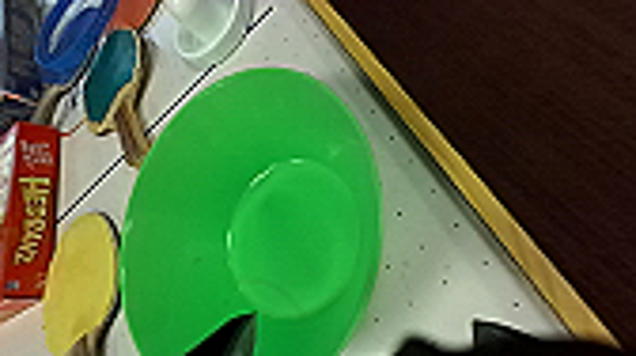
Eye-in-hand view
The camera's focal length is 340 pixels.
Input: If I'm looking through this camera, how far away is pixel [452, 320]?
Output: 19.6 centimetres
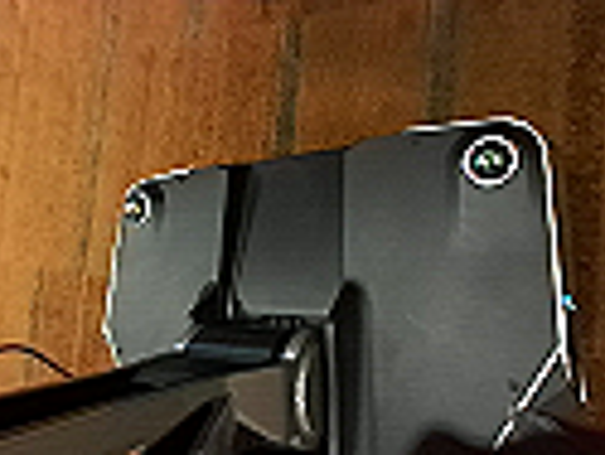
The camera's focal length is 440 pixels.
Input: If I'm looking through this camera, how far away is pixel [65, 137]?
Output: 129.4 centimetres
